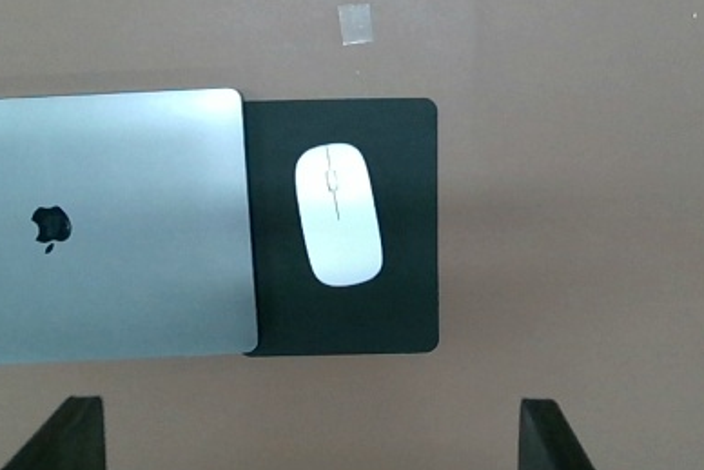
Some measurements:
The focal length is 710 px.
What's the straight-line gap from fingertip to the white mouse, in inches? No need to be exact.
15 inches
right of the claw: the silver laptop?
no
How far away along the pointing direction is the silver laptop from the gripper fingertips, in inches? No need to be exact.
15 inches
